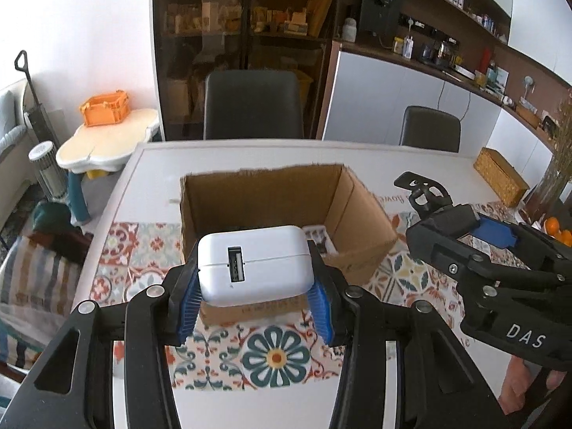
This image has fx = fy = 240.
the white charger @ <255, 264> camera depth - 8.6 centimetres
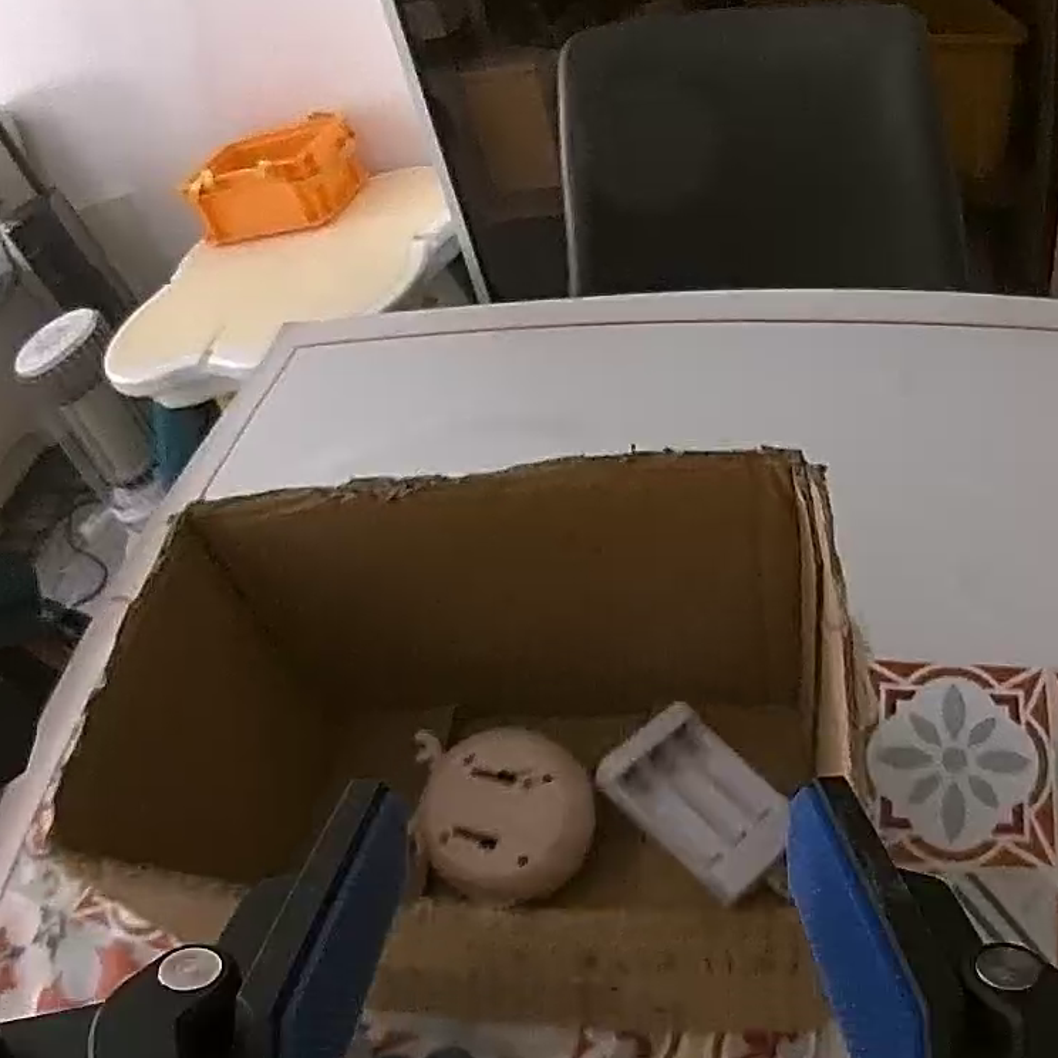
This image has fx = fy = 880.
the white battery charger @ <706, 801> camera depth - 33.9 centimetres
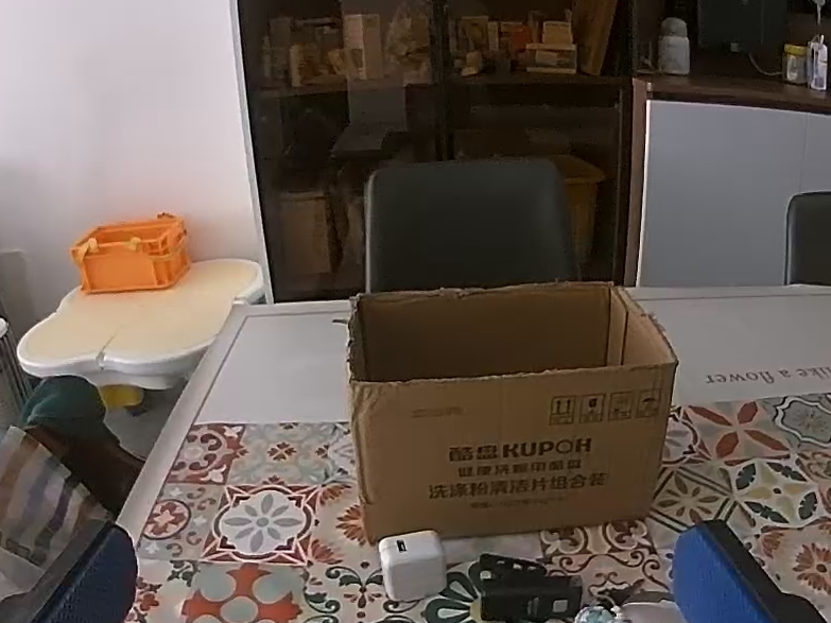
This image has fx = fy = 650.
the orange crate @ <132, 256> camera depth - 163.2 centimetres
